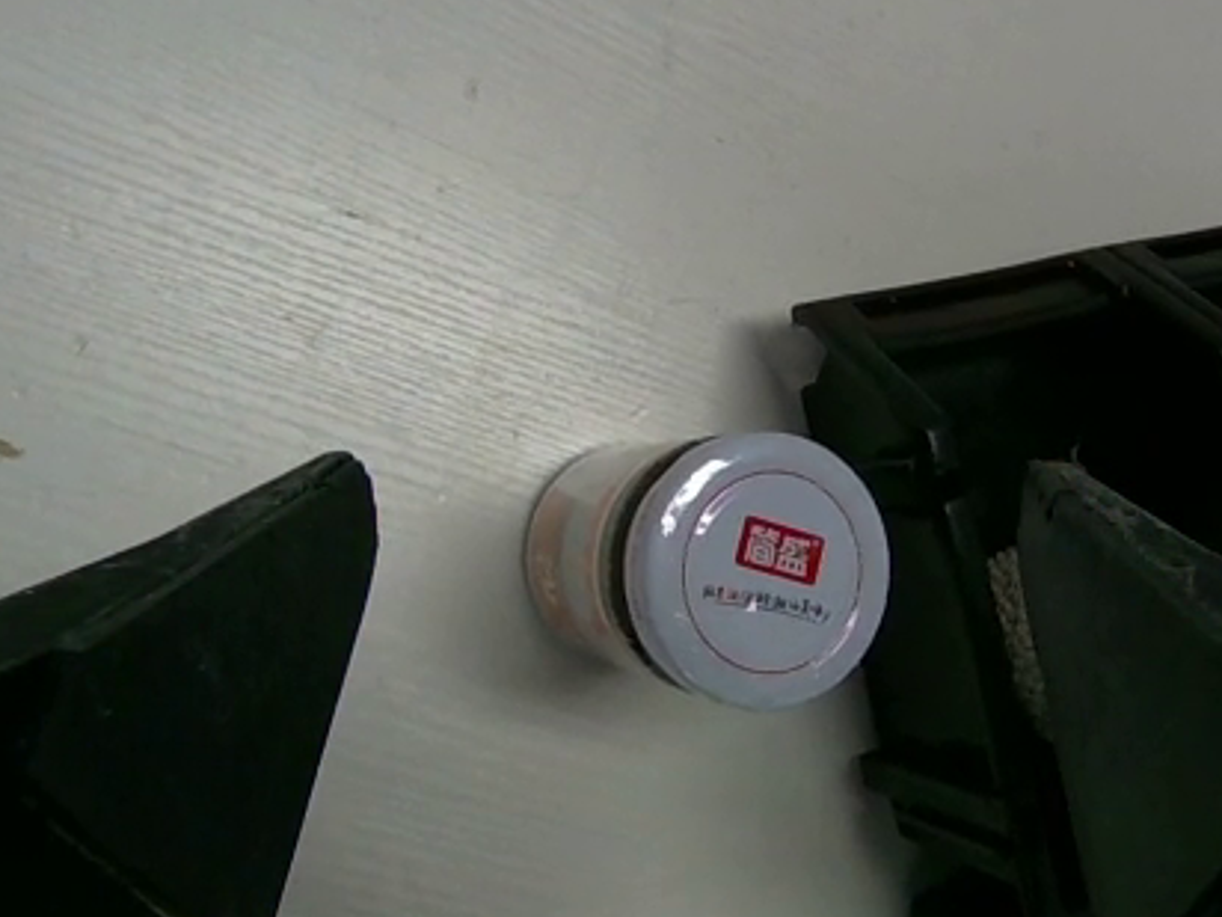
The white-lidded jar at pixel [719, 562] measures 0.054 metres across.
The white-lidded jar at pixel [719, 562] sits 0.250 metres from the camera.
